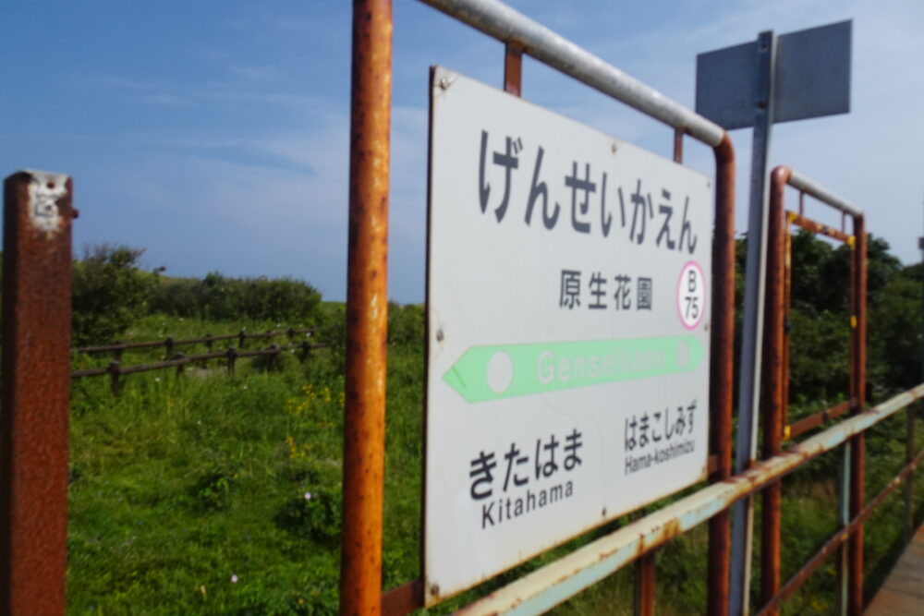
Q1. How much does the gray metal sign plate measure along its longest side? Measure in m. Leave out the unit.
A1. 0.55

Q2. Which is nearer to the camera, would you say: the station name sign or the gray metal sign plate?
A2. station name sign

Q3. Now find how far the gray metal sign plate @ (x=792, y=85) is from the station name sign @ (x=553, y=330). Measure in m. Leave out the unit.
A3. 1.64

